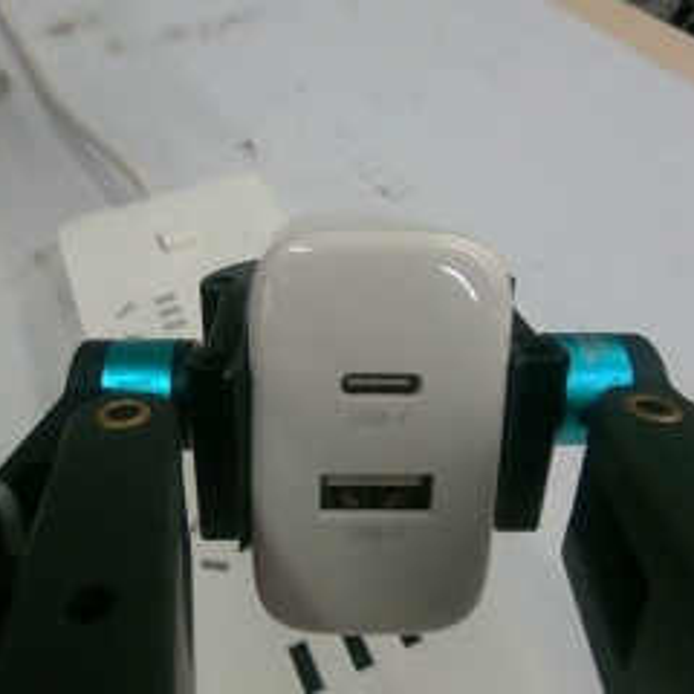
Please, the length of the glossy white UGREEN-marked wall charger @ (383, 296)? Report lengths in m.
Approximately 0.057 m.
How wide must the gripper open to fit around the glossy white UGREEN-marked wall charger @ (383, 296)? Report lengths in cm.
Approximately 3.2 cm.
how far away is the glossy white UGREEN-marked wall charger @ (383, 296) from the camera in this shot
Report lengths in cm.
Approximately 7.8 cm.
